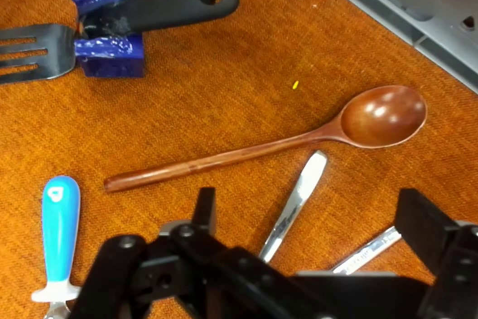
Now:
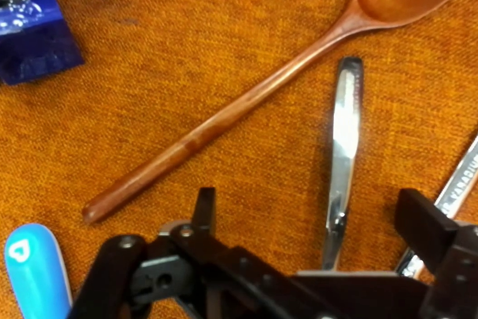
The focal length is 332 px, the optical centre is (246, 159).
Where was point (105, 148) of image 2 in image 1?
[135, 144]
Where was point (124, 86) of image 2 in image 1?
[164, 106]
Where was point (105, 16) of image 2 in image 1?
[170, 49]
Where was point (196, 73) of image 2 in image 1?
[216, 118]
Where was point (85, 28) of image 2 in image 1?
[152, 52]
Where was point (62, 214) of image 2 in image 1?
[89, 176]
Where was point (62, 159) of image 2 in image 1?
[102, 138]
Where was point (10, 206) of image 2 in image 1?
[54, 156]
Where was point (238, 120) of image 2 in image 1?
[230, 164]
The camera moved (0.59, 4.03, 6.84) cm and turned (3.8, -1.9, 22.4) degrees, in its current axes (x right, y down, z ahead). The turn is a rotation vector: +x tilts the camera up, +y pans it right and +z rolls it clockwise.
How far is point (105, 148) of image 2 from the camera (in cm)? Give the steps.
Same point in image 1: (135, 144)
Lens distortion: small
With the camera's turn undone = (135, 144) rotated by (-3.8, 1.9, -22.4) degrees = (153, 207)
Parallax in y = 207 - 148 = 59 px
Pixels from centre = 207 - 159 = 48 px
Depth = (focal length · move down - pixels from centre · move ahead) / parallax = (332 · 4.03 - 48 · 6.84) / 59 = (1337.96 - 328.32) / 59 = 1009.64 / 59 = 17.1 cm
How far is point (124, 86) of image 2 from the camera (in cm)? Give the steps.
Same point in image 1: (164, 106)
Lens distortion: small
With the camera's turn undone = (164, 106) rotated by (-3.8, 1.9, -22.4) degrees = (166, 161)
Parallax in y = 161 - 86 = 75 px
Pixels from centre = 161 - 159 = 2 px
Depth = (focal length · move down - pixels from centre · move ahead) / parallax = (332 · 4.03 - 2 · 6.84) / 75 = (1337.96 - 13.68) / 75 = 1324.28 / 75 = 17.7 cm
